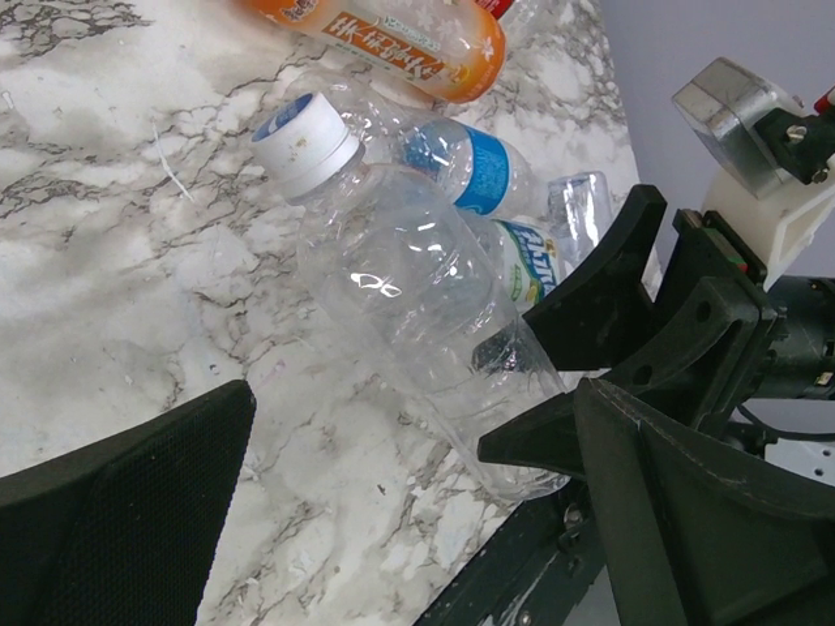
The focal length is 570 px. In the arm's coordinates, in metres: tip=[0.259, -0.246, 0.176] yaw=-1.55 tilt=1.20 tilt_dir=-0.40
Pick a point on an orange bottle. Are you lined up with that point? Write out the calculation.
Orange bottle: at (432, 39)
Spot straight below the gripper: (157, 395)
Gap right in the picture ≈ 0.126 m
Gap up in the picture ≈ 0.215 m
Picture right, in the arm's axes = (cos(yaw), sin(yaw)) = (cos(-1.55), sin(-1.55)) = (0.021, -1.000)
Picture up, in the arm's axes = (-sin(yaw), cos(yaw)) = (1.000, 0.021)
Move = gap right · picture right + gap up · picture up = 0.126 · (0.021, -1.000) + 0.215 · (1.000, 0.021) = (0.218, -0.121) m
Target = tip + move = (0.259, -0.246) + (0.218, -0.121) = (0.477, -0.367) m
Distance to move = √(0.218² + (-0.121)²) = 0.249 m
Lined up (within 0.02 m)? 0.249 ≥ 0.02, so no
